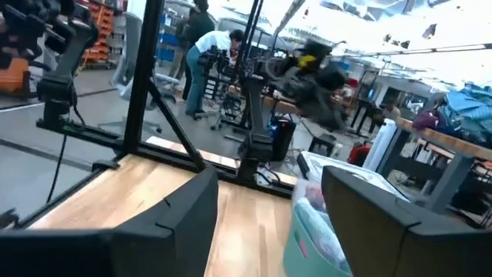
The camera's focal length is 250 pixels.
- the teal bin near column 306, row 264 left or right of hand: Right.
- jaw tips to the teal bin forward along the gripper's pointing direction: 0.21 m.
